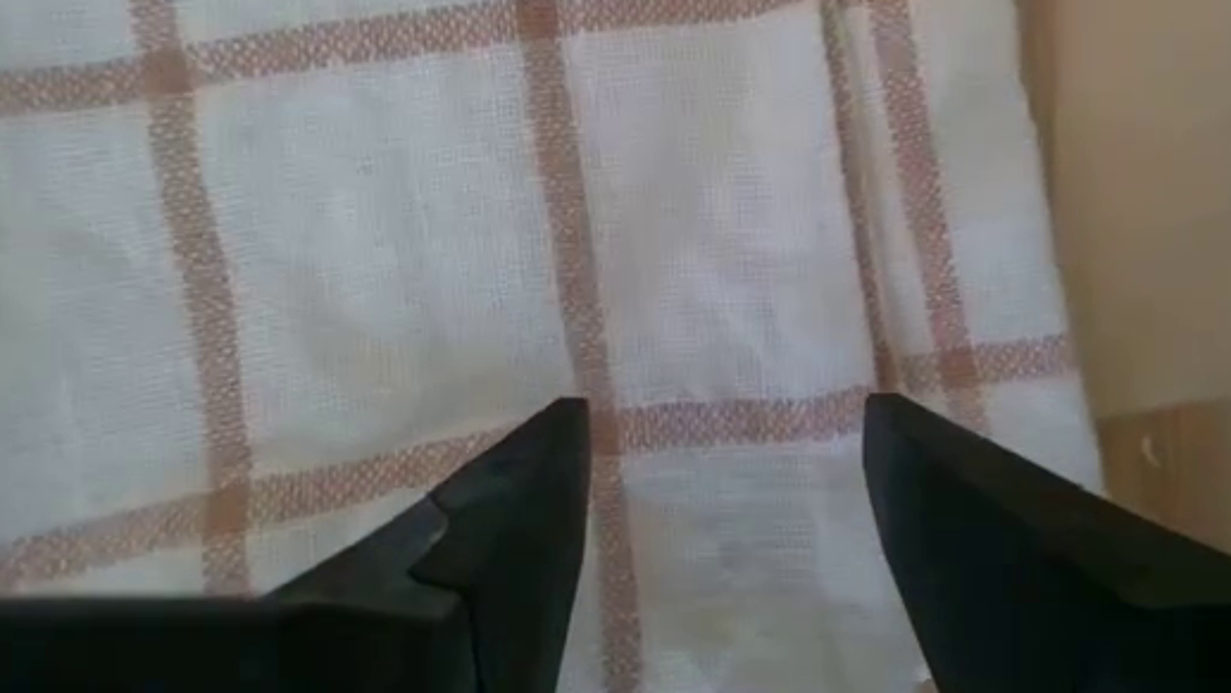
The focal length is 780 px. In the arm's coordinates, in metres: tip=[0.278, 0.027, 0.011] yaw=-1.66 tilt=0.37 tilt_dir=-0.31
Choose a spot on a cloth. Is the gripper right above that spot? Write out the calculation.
Cloth: pixel (391, 155)
Spot straight below the gripper: (716, 425)
Error right in the picture: about -0.051 m
Error up in the picture: about 0.042 m
Picture right, in the arm's axes = (cos(yaw), sin(yaw)) = (cos(-1.66), sin(-1.66)) = (-0.089, -0.996)
Picture up, in the arm's axes = (-sin(yaw), cos(yaw)) = (0.996, -0.089)
Move = error right * picture right + error up * picture up = -0.051 * (-0.089, -0.996) + 0.042 * (0.996, -0.089) = (0.046, 0.047) m
Target = tip + move = (0.278, 0.027) + (0.046, 0.047) = (0.324, 0.074) m
Distance to move = sqrt(0.046^2 + 0.047^2) = 0.066 m
Lined up (within 0.02 m)? 0.066 >= 0.02, so no
